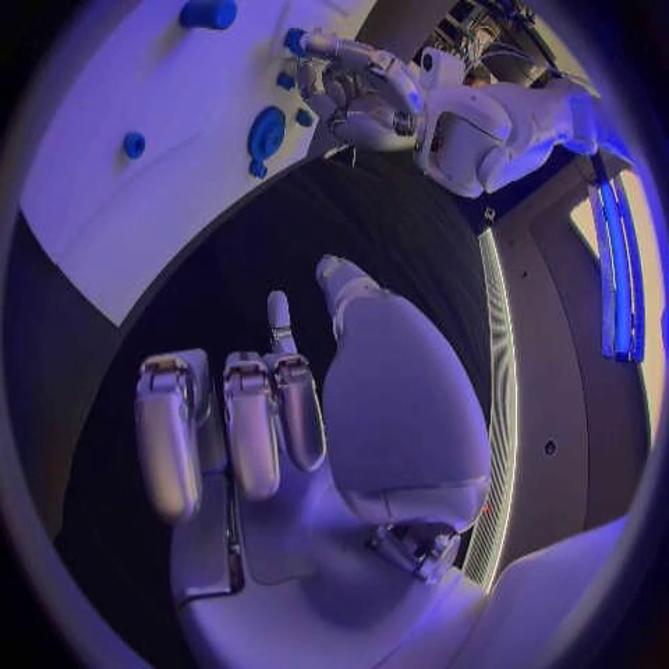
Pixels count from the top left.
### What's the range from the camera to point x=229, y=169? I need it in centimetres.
~17.6cm

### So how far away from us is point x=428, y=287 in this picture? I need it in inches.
~40.8in

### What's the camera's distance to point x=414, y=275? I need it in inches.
~39.5in

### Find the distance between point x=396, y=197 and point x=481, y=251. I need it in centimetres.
~152.1cm

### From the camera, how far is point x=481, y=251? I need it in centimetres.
~177.4cm

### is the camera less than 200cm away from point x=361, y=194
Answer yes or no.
yes

